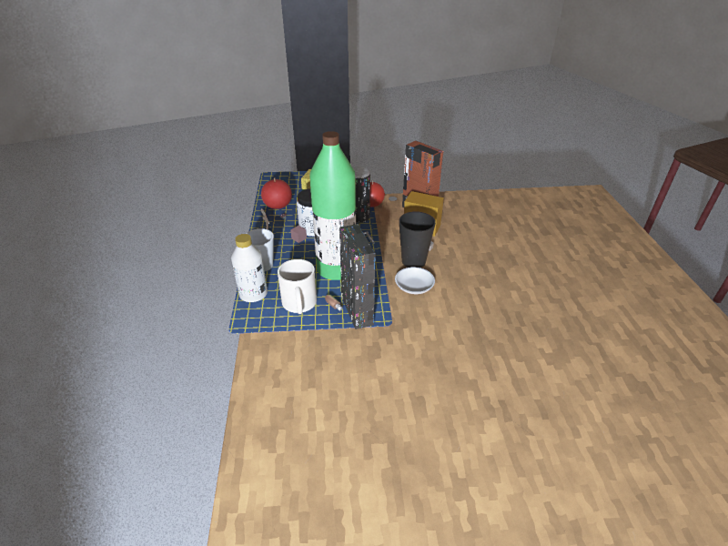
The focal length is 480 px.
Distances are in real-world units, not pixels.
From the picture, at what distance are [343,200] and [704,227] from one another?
2149 millimetres

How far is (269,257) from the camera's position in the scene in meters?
1.05

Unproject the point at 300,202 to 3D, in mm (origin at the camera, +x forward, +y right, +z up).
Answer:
(1122, -147, 164)

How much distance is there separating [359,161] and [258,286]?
1976 millimetres

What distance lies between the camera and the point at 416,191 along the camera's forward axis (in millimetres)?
1220

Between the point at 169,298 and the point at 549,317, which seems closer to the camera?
the point at 549,317

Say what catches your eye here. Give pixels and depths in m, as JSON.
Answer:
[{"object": "cup", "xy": [415, 240], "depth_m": 1.021}, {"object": "can", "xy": [362, 194], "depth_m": 1.165}, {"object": "bottle", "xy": [248, 269], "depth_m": 0.939}]

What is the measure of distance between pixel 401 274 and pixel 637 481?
555 mm

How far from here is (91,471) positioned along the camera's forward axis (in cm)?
133.8

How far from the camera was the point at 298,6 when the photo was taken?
2129mm

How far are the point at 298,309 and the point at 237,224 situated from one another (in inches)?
59.09

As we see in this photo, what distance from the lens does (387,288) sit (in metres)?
1.03

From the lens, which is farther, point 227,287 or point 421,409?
point 227,287

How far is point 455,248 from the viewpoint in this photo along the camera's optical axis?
113.9 centimetres

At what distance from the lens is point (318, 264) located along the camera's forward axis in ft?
3.44

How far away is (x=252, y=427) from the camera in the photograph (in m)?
0.77

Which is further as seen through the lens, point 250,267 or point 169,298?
point 169,298

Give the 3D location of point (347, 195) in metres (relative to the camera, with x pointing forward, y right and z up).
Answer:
(0.928, -0.032, 0.150)
